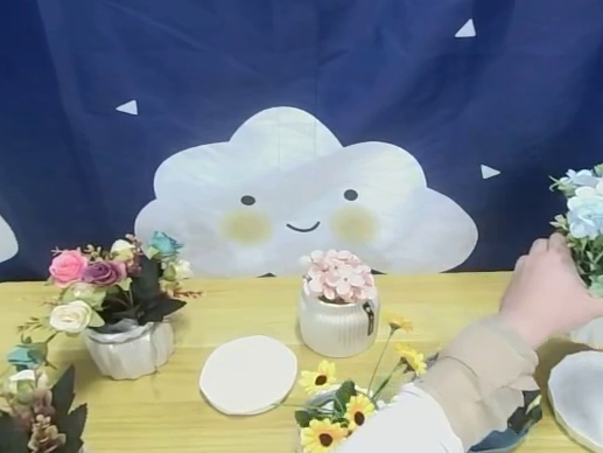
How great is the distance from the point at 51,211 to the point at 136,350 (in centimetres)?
26.4

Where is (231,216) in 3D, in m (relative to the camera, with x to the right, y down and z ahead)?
(-0.090, -0.015, 0.734)

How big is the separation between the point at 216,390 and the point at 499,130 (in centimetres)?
46.7

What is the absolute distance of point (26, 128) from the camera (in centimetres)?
67.0

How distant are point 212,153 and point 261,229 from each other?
13.4 cm

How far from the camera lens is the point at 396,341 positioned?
1.758ft

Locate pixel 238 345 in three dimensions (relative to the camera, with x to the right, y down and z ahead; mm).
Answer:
(-71, 152, 656)

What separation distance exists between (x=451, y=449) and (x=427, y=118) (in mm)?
406

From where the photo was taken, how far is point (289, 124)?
0.643 metres

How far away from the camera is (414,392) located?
0.409 meters

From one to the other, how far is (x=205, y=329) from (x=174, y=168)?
0.232 meters

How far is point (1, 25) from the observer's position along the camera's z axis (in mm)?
580

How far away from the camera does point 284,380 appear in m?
0.632

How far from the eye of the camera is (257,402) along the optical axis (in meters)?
0.618

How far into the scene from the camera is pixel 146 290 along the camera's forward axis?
64.2cm

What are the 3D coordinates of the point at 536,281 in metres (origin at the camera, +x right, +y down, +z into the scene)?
(0.202, 0.053, 0.456)

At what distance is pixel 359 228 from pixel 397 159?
12.7cm

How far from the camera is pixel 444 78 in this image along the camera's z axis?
60.0cm
